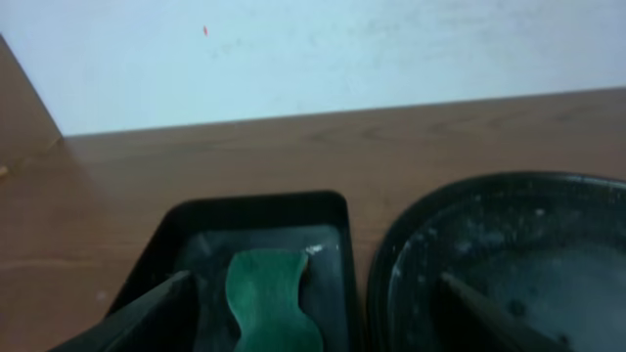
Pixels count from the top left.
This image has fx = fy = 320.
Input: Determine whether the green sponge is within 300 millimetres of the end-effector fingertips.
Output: yes
